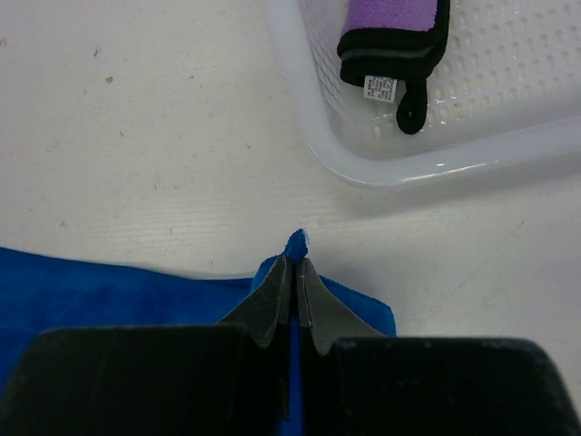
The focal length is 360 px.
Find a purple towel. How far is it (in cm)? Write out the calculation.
Location: (414, 15)
Endpoints: (348, 16), (435, 16)
Size in the image = 435 - 348 = 87 px
True size ≈ 5.1 cm
Distance from the camera = focal length * true size / size in the image = 360 * 5.1 / 87 = 21.1 cm
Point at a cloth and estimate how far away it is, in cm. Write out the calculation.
Location: (392, 38)
Endpoints: (338, 43), (433, 68)
Size in the image = sqrt((433 - 338)^2 + (68 - 43)^2) = 98 px
True size ≈ 6.1 cm
Distance from the camera = focal length * true size / size in the image = 360 * 6.1 / 98 = 22.4 cm
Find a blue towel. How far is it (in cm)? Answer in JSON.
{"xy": [47, 292], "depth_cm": 28.3}
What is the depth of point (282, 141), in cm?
27.0
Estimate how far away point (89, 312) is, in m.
0.274
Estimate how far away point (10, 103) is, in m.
0.302
